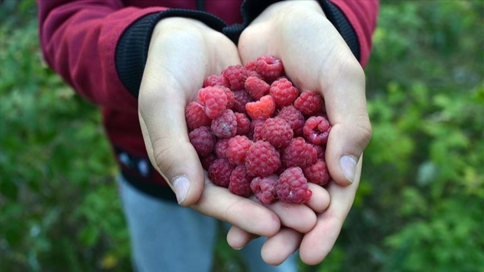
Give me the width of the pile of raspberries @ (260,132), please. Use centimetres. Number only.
9.0
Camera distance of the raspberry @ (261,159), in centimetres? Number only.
43.0
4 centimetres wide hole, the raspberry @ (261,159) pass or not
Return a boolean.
True
